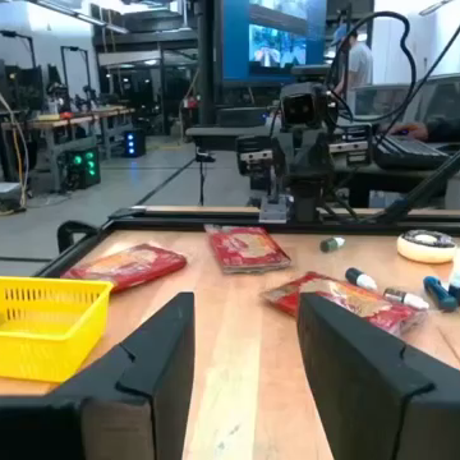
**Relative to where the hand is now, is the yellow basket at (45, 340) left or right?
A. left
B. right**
A

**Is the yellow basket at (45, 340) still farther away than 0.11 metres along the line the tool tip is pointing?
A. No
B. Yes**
B

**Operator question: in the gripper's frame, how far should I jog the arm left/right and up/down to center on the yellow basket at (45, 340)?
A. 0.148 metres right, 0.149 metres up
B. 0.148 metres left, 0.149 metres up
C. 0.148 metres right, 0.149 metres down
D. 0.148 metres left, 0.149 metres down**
D

